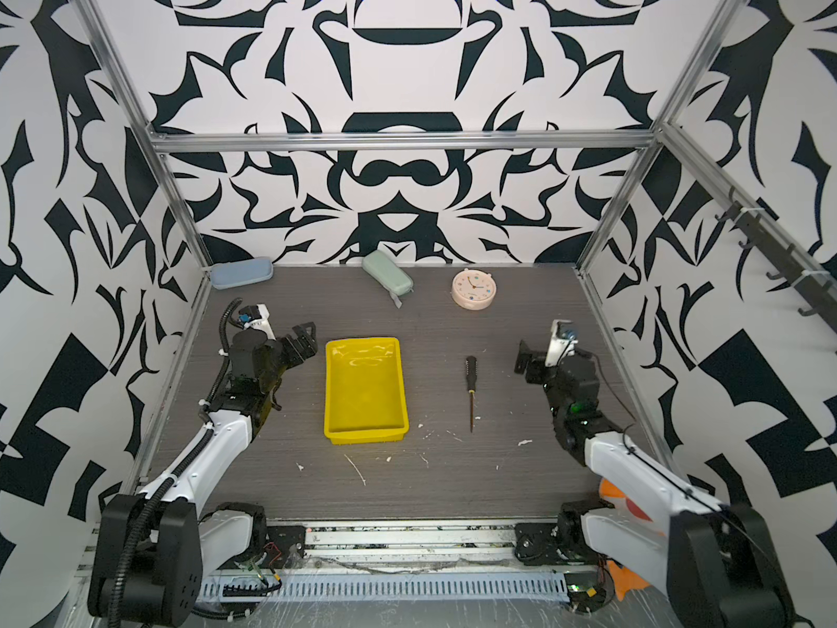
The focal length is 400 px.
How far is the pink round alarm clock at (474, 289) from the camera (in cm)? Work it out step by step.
Opposite edges: (450, 289), (497, 289)
Actual size ≈ 13.8 cm
Apparent size = 497 − 450 = 47 px
Depth = focal length × actual size ÷ apparent size = 400 × 13.8 ÷ 47 = 117.4 cm
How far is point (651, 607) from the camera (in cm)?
69.2
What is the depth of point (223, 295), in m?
1.21
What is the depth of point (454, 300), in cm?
113.9
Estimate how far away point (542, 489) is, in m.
0.83
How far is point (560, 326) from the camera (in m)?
0.75
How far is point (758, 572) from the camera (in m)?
0.41
